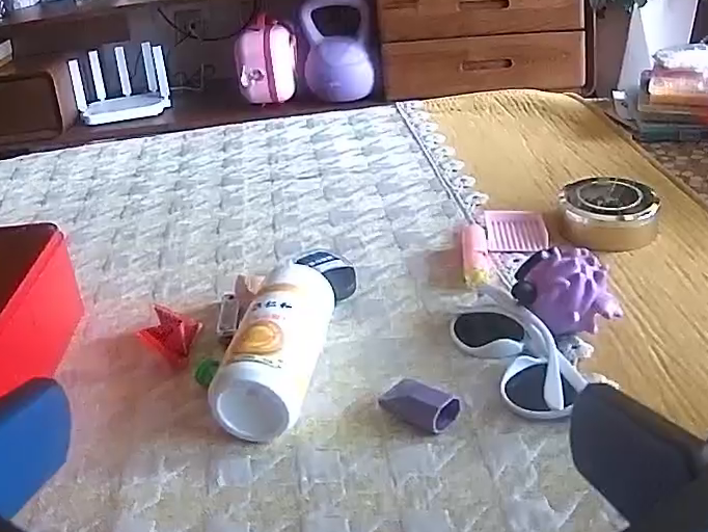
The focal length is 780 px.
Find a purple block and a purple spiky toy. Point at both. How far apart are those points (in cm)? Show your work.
Purple block: pixel (421, 405), depth ≈ 36.3 cm
Purple spiky toy: pixel (570, 289), depth ≈ 39.5 cm
Offset across the image ≈ 9.8 cm
Depth offset = 39.5 − 36.3 = 3.2 cm
Distance = √(offset across the image² + depth offset²) = √(9.8² + 3.2²) = 10.3 cm
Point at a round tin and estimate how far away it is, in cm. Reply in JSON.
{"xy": [608, 213], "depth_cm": 49.8}
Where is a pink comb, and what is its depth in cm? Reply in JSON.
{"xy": [502, 237], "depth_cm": 52.4}
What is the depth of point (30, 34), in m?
1.978
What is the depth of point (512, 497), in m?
0.316
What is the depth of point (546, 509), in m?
0.306
